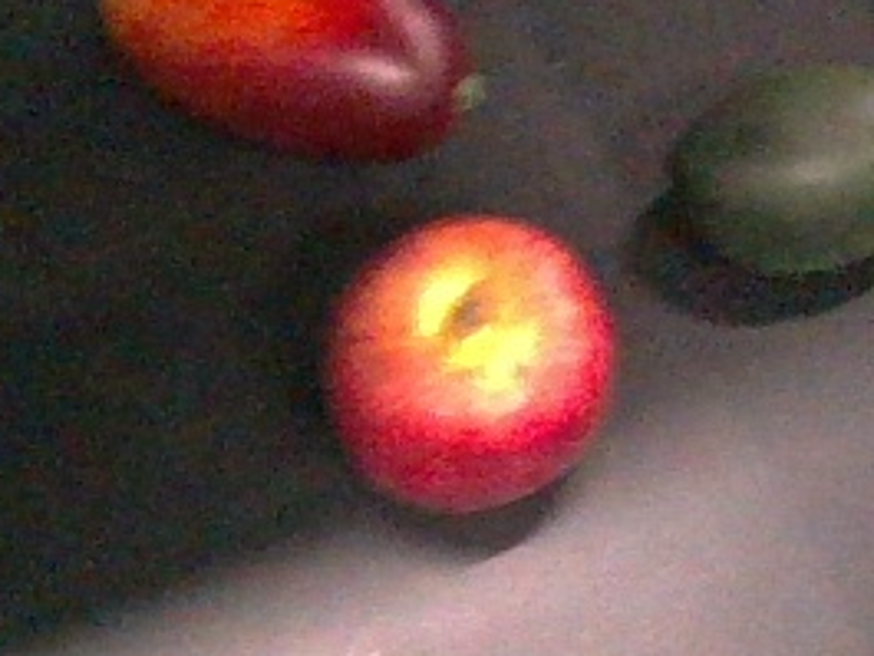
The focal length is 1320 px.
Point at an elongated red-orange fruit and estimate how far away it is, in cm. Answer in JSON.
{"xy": [291, 41], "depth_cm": 39.7}
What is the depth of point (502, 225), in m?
0.35
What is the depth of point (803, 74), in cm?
38.0
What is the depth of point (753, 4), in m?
0.44
